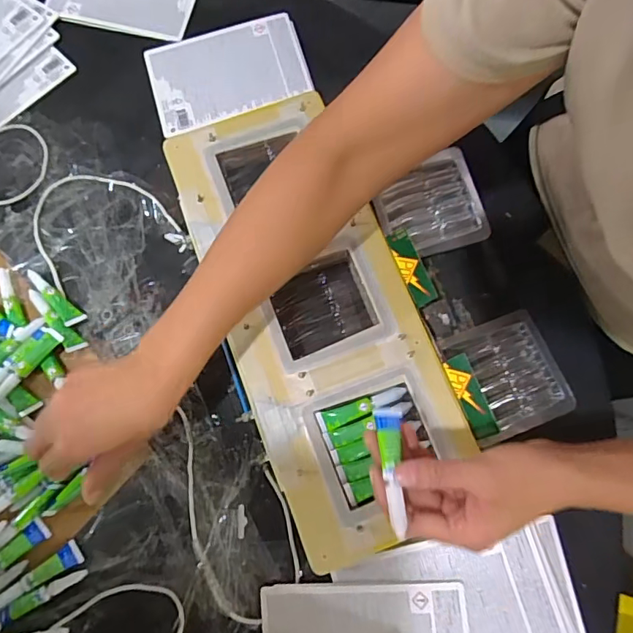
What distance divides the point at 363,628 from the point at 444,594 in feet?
0.23

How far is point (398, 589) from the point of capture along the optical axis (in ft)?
1.33

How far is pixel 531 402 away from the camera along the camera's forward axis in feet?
1.53

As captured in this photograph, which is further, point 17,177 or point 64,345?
point 17,177

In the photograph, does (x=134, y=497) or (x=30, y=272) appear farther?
(x=30, y=272)

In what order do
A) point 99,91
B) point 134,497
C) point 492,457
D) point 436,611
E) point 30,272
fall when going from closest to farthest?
point 492,457, point 436,611, point 134,497, point 30,272, point 99,91

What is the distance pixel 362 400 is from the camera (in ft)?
1.43

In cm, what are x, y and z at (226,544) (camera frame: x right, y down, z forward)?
(-8.0, 20.2, 43.9)

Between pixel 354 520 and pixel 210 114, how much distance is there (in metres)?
0.43

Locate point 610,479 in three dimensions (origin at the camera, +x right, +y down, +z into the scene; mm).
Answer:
(184, 101, 310)

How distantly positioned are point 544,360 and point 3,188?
0.58 meters

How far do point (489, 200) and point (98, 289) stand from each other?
1.368ft

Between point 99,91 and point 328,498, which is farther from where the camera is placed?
point 99,91

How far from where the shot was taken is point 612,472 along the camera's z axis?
0.31m

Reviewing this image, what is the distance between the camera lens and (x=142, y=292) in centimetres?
49.8

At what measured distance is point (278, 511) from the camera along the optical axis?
44.9cm

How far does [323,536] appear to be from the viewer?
40.7 cm

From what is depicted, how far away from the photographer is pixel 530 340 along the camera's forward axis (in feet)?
1.58

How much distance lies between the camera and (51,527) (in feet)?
1.43

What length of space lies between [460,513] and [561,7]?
0.934 ft

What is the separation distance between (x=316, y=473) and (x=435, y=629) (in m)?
0.15

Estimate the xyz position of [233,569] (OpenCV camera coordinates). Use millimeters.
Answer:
(-73, 221, 434)

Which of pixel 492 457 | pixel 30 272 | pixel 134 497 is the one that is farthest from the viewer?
pixel 30 272
